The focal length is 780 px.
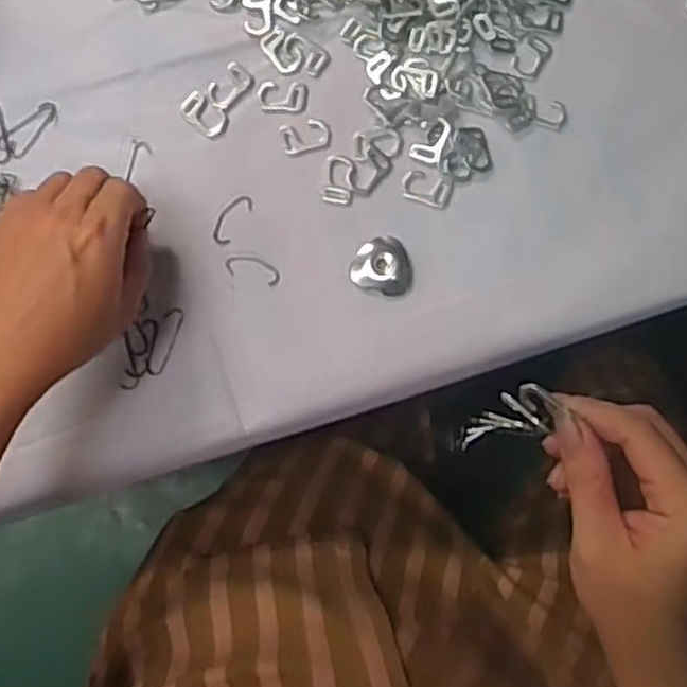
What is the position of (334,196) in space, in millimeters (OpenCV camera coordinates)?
(-5, -93, 480)

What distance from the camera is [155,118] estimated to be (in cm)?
49.4

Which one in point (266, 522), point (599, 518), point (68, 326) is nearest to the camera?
point (599, 518)

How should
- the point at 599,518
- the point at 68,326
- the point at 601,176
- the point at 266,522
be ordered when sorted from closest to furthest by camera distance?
the point at 599,518
the point at 68,326
the point at 601,176
the point at 266,522

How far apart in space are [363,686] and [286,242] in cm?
23.9

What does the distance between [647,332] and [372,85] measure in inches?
20.49

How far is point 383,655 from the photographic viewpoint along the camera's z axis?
44.1 cm

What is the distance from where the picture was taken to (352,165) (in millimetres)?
480

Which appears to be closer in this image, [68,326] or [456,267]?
[68,326]

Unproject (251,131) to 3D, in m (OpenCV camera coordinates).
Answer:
(-0.058, -0.135, 0.487)

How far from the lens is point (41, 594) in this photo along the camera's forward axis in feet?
4.30

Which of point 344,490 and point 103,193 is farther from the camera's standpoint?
point 344,490

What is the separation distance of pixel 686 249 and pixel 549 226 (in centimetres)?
8.3

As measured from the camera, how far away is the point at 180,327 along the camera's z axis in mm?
483

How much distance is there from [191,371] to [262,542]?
0.445 ft

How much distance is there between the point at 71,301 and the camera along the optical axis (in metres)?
0.40

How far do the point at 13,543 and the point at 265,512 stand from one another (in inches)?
34.58

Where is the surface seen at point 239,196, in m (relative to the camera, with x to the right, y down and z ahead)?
(-0.064, -0.093, 0.485)

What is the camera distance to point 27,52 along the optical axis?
1.654 feet

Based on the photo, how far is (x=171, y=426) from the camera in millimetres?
479

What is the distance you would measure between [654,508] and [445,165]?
0.24 meters

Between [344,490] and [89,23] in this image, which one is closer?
[89,23]

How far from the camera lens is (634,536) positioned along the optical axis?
0.33m
